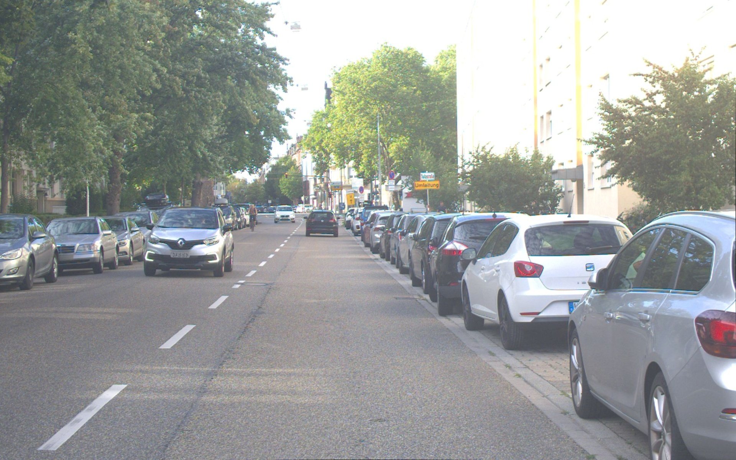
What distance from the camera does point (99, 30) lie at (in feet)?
136

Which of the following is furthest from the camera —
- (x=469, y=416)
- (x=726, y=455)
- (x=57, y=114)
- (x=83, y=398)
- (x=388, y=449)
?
(x=57, y=114)

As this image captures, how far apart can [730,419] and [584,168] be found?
48.6 m

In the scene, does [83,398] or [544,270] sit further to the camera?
[544,270]

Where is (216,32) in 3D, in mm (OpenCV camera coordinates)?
(-8213, -10523, 72197)

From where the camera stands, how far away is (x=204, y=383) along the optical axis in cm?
1139

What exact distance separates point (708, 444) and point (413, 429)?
324cm

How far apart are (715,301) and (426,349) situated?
8244 millimetres

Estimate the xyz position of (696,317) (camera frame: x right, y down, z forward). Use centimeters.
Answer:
(154, 43, 612)

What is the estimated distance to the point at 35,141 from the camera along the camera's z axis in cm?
4446

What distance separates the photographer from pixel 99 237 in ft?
104

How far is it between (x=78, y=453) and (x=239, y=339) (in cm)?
723

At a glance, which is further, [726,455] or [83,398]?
[83,398]

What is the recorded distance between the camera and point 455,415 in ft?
31.7

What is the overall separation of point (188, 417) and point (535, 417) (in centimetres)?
253

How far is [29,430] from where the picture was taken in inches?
352

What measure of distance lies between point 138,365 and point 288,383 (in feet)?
6.24

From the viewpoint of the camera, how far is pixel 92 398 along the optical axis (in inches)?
408

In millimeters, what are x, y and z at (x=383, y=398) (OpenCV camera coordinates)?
(147, 1398, 10649)

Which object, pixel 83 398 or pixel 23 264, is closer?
pixel 83 398

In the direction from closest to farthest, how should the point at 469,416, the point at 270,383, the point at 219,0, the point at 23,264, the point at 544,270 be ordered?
the point at 469,416, the point at 270,383, the point at 544,270, the point at 23,264, the point at 219,0

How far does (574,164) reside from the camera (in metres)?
62.9

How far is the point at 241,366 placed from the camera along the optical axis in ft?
41.9
